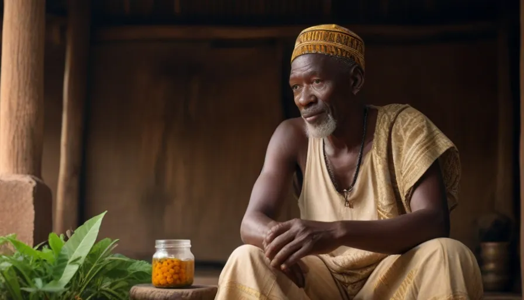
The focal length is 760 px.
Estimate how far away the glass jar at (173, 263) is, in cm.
329.7
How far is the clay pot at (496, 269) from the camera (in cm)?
543.8
